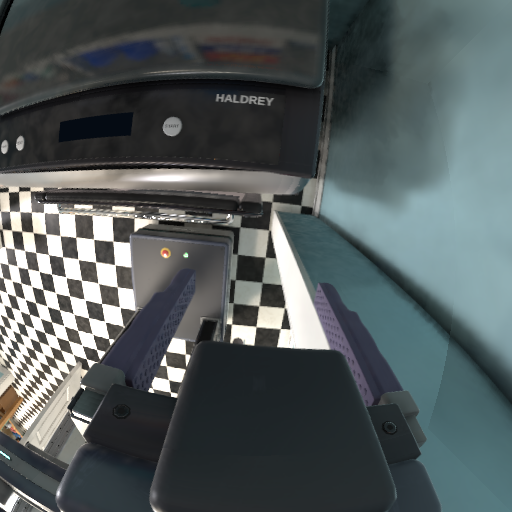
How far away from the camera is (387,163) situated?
1.849 ft

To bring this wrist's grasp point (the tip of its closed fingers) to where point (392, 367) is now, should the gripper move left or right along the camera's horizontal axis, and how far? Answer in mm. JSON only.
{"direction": "right", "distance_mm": 158}

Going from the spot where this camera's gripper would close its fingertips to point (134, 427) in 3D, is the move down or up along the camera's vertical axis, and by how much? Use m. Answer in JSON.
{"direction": "down", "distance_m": 0.018}

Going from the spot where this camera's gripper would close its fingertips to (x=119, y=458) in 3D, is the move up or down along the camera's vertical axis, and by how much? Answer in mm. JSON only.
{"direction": "down", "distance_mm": 21}

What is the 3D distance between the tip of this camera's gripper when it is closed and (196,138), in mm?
245

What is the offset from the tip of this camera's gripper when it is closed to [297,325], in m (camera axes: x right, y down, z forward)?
(0.077, 0.109, 0.292)

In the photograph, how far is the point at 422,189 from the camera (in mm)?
418

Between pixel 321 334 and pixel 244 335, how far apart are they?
51.85 inches

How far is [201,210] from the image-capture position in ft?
1.490

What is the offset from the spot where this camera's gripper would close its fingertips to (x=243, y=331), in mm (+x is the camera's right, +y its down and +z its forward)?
(-78, 452, 1377)

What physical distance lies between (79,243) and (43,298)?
71.4cm

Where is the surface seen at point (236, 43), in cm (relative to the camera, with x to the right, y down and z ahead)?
(-2.5, -26.9, 24.2)

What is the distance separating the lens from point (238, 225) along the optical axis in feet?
4.369

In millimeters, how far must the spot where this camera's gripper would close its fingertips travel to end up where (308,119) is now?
257

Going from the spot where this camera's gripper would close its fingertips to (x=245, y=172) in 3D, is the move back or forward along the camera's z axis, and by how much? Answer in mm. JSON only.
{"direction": "forward", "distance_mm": 166}

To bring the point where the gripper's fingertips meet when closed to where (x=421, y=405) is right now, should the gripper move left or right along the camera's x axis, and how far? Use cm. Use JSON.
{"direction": "right", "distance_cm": 16.6}

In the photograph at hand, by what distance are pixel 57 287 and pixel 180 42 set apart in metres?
1.920

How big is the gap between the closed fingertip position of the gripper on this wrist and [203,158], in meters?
0.230

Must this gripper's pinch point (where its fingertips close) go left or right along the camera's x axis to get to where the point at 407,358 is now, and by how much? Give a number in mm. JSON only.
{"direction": "right", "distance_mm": 188}

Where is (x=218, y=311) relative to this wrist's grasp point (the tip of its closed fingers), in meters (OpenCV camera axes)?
(-0.182, 0.248, 1.035)
